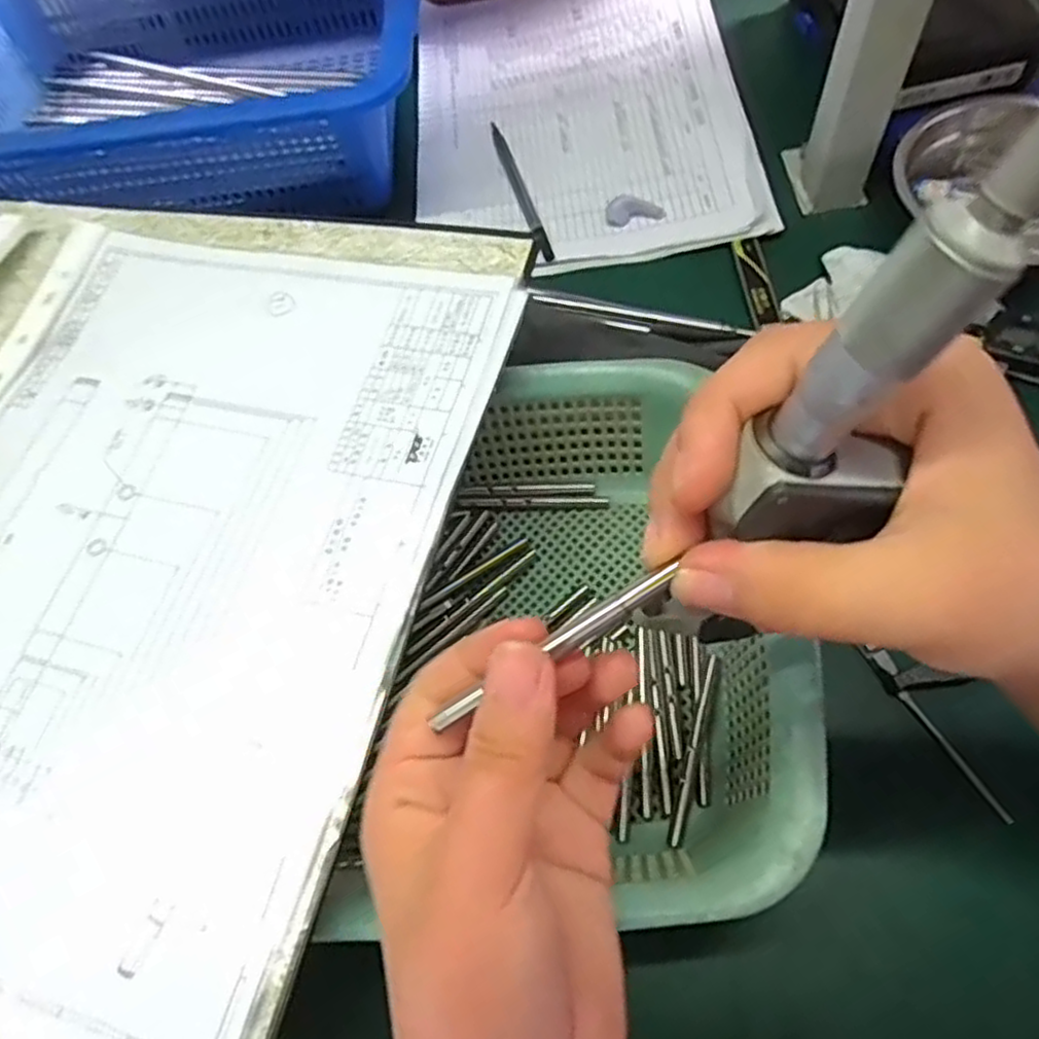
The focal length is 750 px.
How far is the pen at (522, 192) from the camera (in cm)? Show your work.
Edge pixels: (491, 123), (550, 262)
Physical size parallel to the image plane ≈ 10.1 cm
Size in pixels = sqrt((550 - 491)^2 + (262 - 123)^2) = 151 px
Depth = focal length * physical size / size in pixels = 750 * 10.1 / 151 = 50.2 cm
